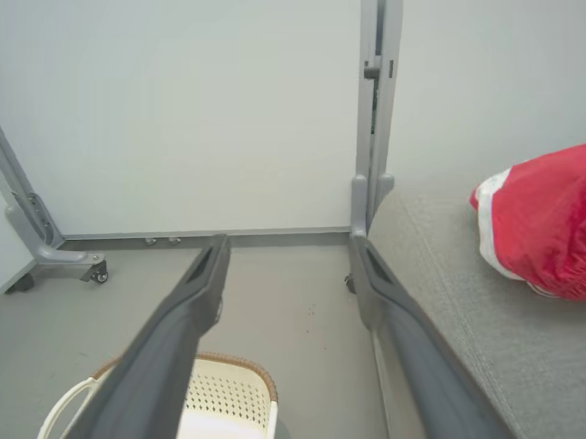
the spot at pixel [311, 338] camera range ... 64.9cm
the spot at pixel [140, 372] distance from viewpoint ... 6.0cm
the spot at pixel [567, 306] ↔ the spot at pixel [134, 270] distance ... 96.0cm
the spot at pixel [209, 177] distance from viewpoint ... 81.0cm
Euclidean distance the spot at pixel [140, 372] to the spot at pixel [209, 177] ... 79.1cm
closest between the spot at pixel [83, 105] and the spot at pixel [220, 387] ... The spot at pixel [220, 387]
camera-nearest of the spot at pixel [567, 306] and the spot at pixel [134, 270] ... The spot at pixel [567, 306]
